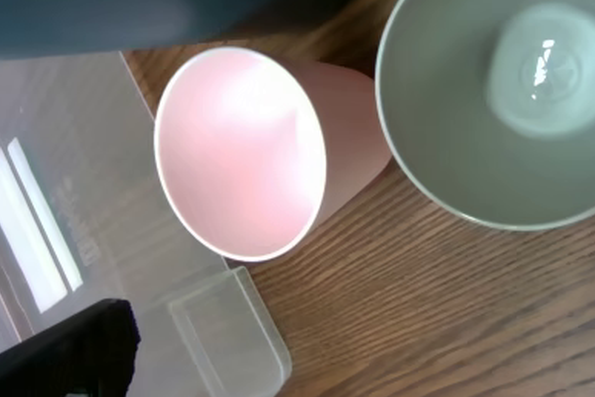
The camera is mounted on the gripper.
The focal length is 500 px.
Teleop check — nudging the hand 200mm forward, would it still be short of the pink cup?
no

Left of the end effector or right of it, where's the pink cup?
left

